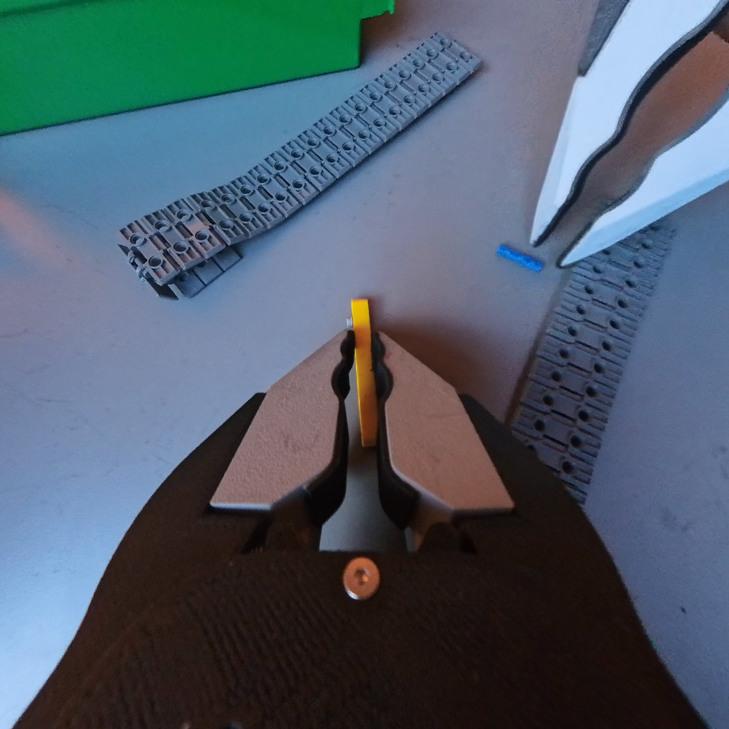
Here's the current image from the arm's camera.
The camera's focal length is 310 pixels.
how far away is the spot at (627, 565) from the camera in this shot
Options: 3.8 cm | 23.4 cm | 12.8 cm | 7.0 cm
12.8 cm
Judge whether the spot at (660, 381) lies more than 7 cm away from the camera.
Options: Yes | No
Yes
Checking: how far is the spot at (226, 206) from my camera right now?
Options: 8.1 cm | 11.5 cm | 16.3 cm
16.3 cm
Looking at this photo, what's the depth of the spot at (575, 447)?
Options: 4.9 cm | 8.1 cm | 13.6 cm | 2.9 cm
13.6 cm
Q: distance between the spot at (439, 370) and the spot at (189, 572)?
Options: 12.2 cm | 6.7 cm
12.2 cm
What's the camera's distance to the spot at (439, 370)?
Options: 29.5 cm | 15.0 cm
15.0 cm
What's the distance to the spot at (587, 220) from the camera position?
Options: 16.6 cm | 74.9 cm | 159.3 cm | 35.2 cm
16.6 cm
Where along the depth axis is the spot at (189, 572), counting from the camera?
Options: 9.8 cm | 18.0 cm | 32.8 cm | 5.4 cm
5.4 cm
